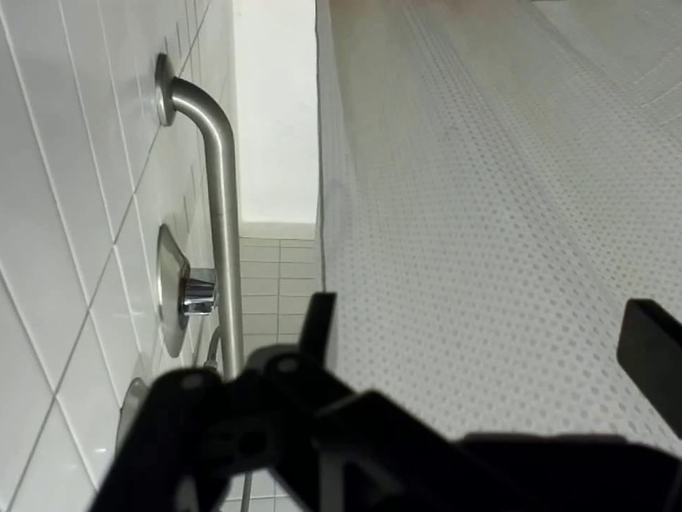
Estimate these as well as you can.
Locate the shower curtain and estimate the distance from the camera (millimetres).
<499, 212>, 344 mm

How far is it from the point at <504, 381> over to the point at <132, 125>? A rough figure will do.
423 mm

